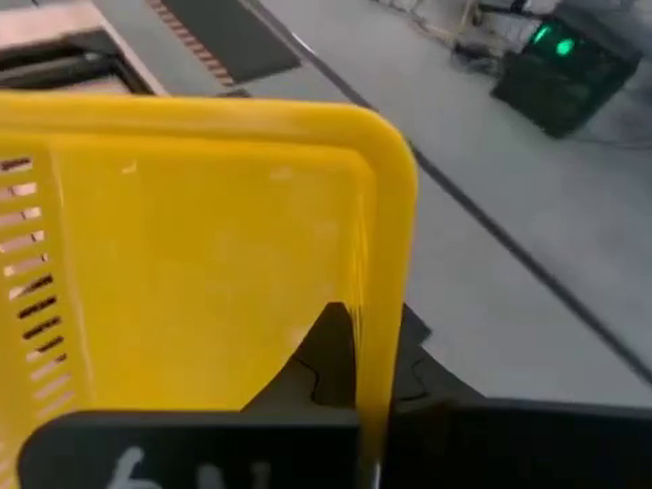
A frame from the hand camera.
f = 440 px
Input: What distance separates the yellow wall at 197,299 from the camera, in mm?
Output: about 142mm
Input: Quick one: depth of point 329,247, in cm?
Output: about 13.4cm
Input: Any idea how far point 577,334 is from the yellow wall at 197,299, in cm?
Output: about 195.7cm
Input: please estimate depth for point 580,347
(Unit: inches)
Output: about 68.7in
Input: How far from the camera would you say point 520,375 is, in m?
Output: about 1.590m
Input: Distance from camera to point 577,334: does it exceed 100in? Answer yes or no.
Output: no
